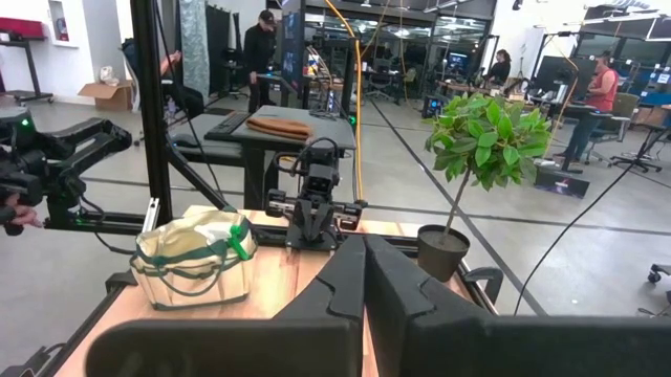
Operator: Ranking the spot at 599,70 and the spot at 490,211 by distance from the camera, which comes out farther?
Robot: spot at 599,70
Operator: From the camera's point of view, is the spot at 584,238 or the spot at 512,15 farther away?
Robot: spot at 512,15
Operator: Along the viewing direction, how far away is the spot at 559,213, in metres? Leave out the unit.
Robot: 3.41
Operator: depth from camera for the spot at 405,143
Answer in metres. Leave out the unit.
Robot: 5.17
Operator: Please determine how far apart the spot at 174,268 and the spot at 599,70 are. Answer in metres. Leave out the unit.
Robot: 5.21
